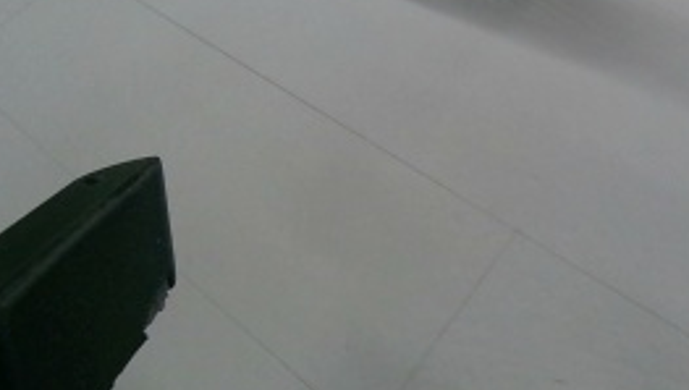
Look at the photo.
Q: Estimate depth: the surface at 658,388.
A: 18.6 cm.
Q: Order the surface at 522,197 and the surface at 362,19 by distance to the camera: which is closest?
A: The surface at 522,197.
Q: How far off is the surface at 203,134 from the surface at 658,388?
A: 21.2 cm.
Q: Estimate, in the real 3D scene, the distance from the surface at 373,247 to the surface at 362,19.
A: 12.8 cm.
